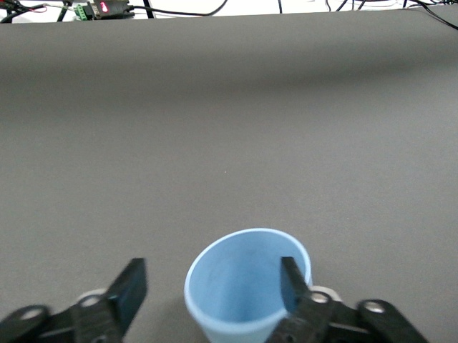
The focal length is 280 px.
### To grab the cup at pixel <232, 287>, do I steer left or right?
Right

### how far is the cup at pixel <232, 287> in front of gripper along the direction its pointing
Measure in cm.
4 cm

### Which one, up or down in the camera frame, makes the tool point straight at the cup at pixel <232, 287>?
Down

